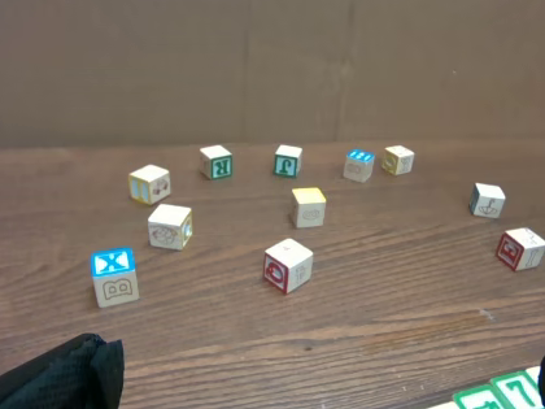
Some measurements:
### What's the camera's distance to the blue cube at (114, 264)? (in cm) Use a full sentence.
The z-distance from the camera to the blue cube at (114, 264) is 33.1 centimetres.

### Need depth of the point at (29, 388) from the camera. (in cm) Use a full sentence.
The estimated depth of the point at (29, 388) from the camera is 7.3 centimetres.

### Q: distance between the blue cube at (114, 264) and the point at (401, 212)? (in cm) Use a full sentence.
Measured point to point, the blue cube at (114, 264) and the point at (401, 212) are 31.4 centimetres apart.

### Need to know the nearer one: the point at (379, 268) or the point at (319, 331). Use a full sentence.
Checking the point at (379, 268) against the point at (319, 331), the one with less depth is the point at (319, 331).

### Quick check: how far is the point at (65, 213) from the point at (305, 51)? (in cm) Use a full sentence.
Between the point at (65, 213) and the point at (305, 51), the distance is 37.3 centimetres.

